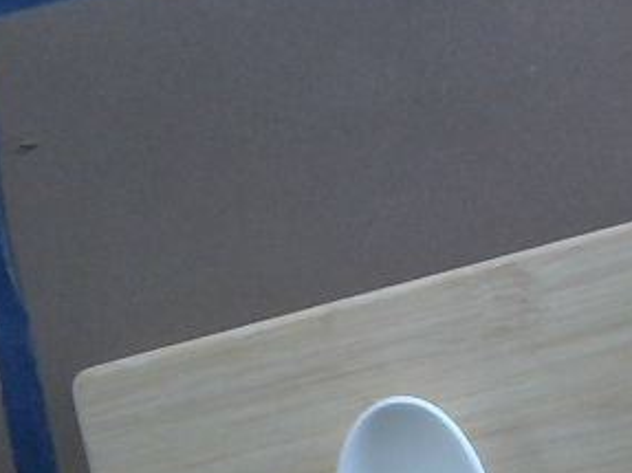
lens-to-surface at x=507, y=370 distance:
8 in
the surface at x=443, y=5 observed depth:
9 in
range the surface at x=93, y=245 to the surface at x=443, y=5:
4 in
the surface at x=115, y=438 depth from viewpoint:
9 in
